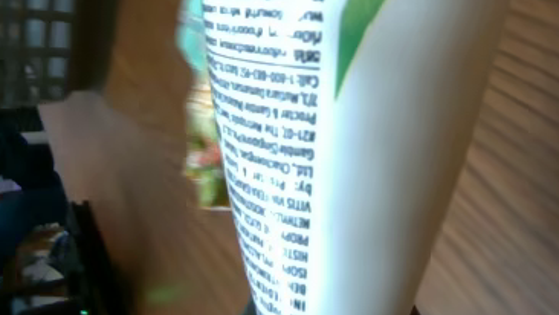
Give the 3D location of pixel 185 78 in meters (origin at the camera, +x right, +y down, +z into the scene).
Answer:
(-0.073, -0.062, 0.395)

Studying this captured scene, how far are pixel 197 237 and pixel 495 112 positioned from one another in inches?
10.31

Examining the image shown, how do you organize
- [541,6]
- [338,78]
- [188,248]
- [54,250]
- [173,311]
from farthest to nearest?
[54,250]
[173,311]
[188,248]
[541,6]
[338,78]

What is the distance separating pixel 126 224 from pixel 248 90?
485 mm

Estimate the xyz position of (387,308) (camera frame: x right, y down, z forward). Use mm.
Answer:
(13, 18, 61)

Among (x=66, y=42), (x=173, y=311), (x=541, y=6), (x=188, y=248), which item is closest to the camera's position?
(x=541, y=6)

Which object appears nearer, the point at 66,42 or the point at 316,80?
the point at 316,80

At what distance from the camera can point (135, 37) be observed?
0.480 m

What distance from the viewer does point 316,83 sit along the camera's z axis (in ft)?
0.175

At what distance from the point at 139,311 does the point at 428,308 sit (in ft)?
1.144

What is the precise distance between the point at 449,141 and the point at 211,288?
1.114ft

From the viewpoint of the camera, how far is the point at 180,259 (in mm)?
414

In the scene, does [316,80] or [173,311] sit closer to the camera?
[316,80]

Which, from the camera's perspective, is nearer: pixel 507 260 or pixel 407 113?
pixel 407 113

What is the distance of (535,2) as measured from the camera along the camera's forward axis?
0.165 meters

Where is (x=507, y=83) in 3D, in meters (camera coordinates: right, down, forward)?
(0.086, -0.028, 0.177)

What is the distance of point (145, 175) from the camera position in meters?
0.469

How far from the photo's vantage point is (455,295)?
20.2 cm

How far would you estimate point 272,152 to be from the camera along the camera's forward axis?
0.190 feet

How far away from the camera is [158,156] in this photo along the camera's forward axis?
445 mm

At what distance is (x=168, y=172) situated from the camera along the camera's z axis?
42.8 cm

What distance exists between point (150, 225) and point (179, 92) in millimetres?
131

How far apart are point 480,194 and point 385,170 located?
15.1cm
